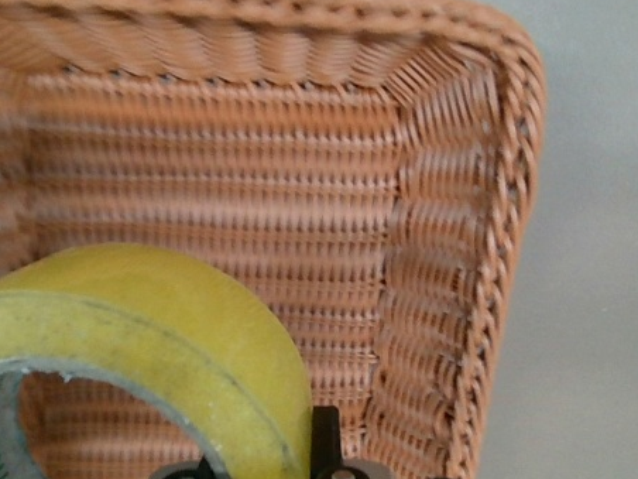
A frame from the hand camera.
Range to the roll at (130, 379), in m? 0.107 m or so.
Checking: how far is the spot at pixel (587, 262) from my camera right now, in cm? Around 28.8 cm.
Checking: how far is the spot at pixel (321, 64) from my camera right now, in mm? I'd say 231 mm.
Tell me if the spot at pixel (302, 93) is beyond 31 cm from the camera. no
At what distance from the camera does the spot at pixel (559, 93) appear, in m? The spot at pixel (559, 93) sits about 0.264 m away.
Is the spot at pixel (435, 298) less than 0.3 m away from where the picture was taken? yes
